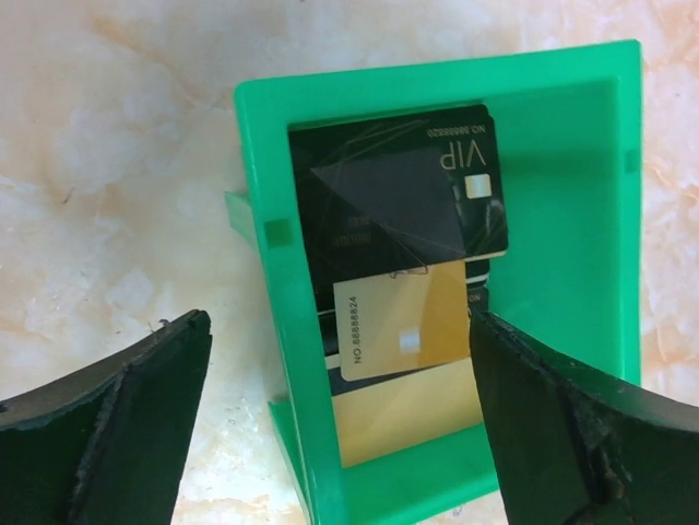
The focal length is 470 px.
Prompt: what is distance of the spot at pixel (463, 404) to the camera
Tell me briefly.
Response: About 219mm from the camera.

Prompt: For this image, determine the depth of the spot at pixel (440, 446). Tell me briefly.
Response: Around 215mm.

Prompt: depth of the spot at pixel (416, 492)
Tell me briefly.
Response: Around 192mm.

